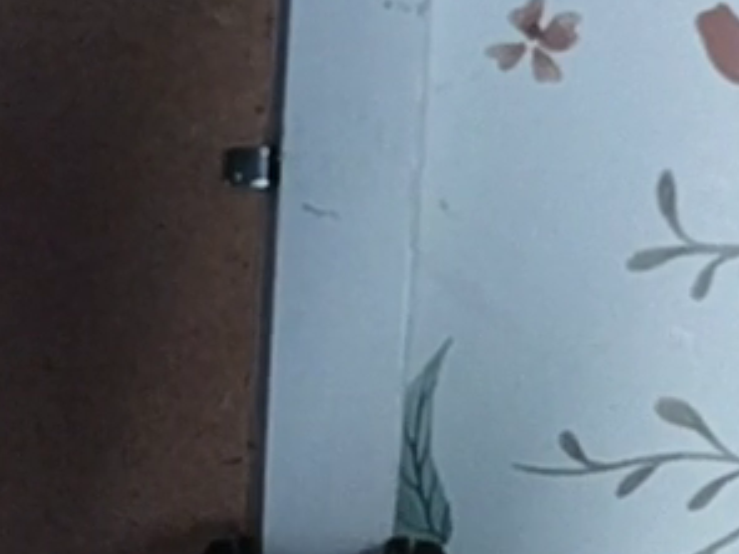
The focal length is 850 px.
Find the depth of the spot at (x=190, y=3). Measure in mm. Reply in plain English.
From the lens, the spot at (x=190, y=3) is about 101mm away.
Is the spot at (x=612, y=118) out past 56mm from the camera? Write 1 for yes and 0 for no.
1
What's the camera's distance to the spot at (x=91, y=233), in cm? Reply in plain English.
Measured from the camera, the spot at (x=91, y=233) is 10.6cm away.
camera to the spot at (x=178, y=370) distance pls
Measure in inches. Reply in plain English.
The camera sees the spot at (x=178, y=370) at a depth of 4.3in.
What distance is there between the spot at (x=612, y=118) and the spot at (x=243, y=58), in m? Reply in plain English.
The 3D distance between the spot at (x=612, y=118) and the spot at (x=243, y=58) comes to 0.047m.
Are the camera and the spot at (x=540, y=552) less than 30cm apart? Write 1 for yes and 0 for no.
1
